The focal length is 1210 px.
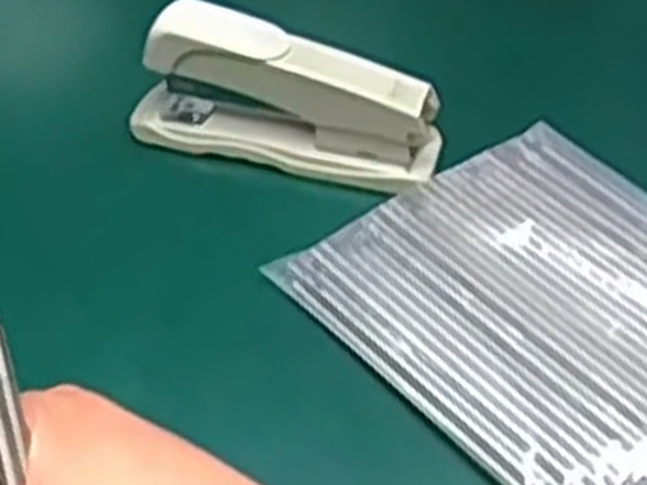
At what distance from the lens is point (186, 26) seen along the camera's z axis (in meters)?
0.474

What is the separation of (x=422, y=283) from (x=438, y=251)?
1.7 centimetres

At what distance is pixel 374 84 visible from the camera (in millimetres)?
473

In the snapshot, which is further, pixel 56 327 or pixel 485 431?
pixel 56 327

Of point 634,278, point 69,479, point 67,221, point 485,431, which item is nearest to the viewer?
point 69,479

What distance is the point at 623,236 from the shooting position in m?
0.451

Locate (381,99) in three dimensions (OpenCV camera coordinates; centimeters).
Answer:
(2.3, -5.5, 46.6)

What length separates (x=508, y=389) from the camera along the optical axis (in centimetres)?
40.4

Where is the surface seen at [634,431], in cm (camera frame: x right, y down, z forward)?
(9.6, 5.8, 38.4)

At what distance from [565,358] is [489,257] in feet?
0.166

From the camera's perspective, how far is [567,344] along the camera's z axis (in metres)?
0.418

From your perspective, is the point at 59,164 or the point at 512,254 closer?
the point at 512,254

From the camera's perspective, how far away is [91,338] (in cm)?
46.0

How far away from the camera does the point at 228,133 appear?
0.495m

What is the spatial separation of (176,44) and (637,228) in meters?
0.189

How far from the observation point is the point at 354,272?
0.440 m

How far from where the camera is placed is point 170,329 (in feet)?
1.485

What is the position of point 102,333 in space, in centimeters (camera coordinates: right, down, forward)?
(-8.4, 3.4, 46.1)

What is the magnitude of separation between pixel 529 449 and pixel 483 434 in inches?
0.59

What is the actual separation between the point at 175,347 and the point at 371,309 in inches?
2.99

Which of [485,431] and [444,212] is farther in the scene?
[444,212]

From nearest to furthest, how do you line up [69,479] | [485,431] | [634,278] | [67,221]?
1. [69,479]
2. [485,431]
3. [634,278]
4. [67,221]

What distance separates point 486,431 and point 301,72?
15.9 cm
